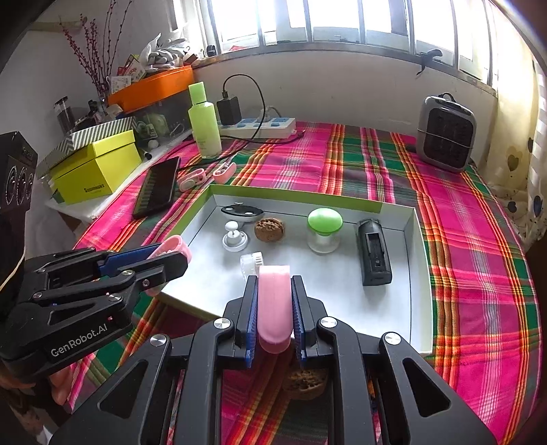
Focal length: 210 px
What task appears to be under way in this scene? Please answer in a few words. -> Handling small objects with grippers
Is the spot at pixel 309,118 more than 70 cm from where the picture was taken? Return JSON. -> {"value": false}
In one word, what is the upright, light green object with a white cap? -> Bottle
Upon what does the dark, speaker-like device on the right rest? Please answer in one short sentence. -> The dark, speaker-like device rests on a plaid tablecloth.
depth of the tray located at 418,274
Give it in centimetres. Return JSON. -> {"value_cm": 14.6}
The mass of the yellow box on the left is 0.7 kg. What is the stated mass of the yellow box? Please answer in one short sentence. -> The stated mass of the yellow box is 0.7 kg.
